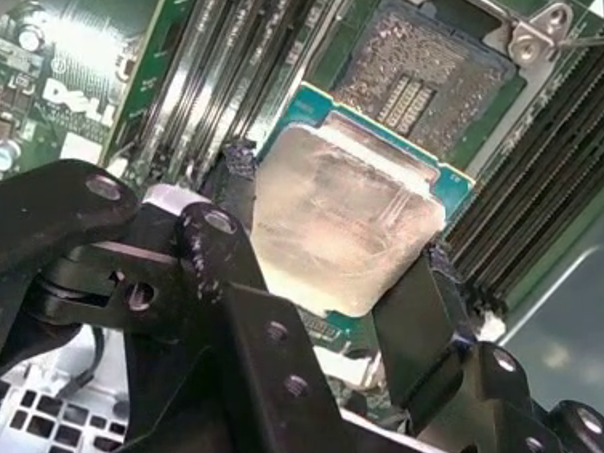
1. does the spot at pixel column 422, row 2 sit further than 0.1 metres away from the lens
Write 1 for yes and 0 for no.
1
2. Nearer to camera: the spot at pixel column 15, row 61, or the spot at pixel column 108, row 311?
Pretty sure it's the spot at pixel column 108, row 311.
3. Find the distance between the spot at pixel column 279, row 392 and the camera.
Estimated at 0.074 metres.
